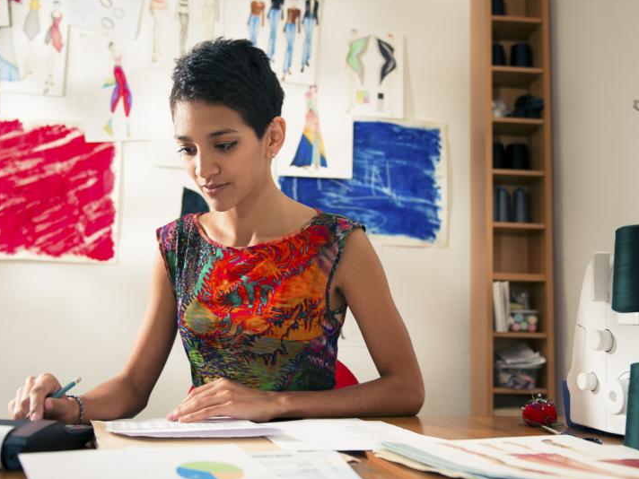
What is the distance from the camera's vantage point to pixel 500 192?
119 inches

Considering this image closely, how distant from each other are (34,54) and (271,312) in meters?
2.11

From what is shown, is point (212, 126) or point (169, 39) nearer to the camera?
point (212, 126)

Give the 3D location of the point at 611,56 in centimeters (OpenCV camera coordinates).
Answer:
(104, -65, 252)

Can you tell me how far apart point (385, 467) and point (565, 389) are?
591 millimetres

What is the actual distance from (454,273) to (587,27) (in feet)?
3.72

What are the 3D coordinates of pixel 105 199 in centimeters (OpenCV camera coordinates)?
(-88, -16, 295)

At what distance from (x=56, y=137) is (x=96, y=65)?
35cm

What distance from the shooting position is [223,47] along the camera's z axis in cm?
138

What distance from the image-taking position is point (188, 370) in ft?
9.52

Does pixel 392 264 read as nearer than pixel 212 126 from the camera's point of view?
No

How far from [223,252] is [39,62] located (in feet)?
6.34

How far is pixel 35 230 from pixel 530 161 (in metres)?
2.11

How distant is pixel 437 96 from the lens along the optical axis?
10.5ft

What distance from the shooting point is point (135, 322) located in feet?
9.57

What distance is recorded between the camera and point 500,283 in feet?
9.51

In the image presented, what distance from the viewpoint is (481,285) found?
3002mm

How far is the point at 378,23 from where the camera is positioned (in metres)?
3.21

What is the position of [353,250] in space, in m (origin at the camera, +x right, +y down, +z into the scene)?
(0.07, 0.02, 1.49)

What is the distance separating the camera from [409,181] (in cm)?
313

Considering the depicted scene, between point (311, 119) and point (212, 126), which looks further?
point (311, 119)
